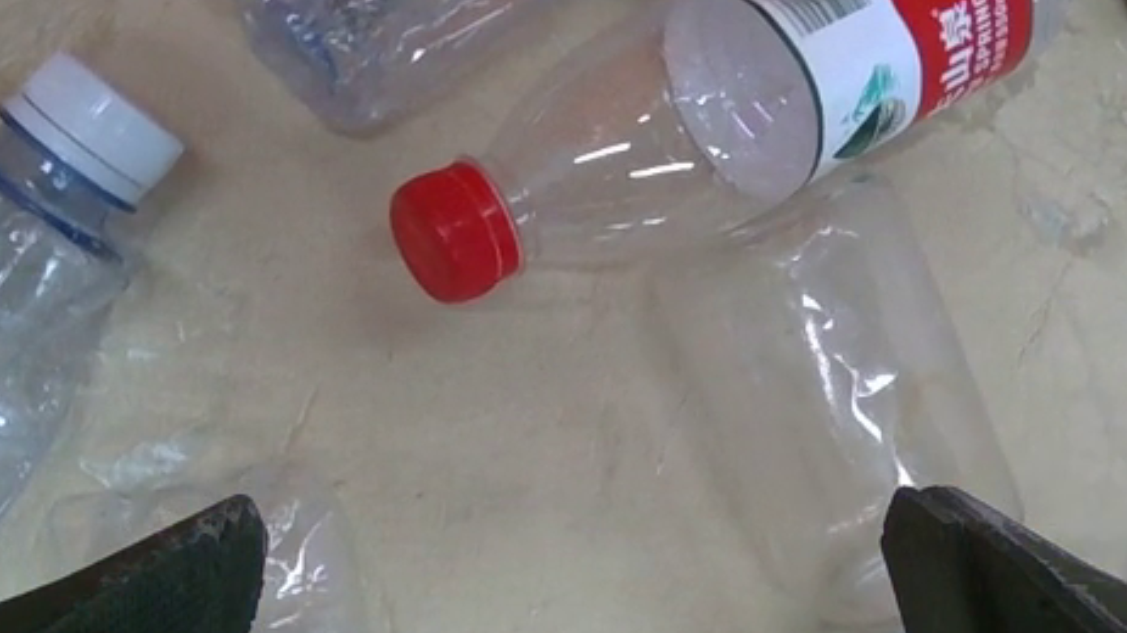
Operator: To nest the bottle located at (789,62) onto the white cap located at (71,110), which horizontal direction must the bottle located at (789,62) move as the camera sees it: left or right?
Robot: left
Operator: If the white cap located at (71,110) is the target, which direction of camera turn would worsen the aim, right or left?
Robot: right
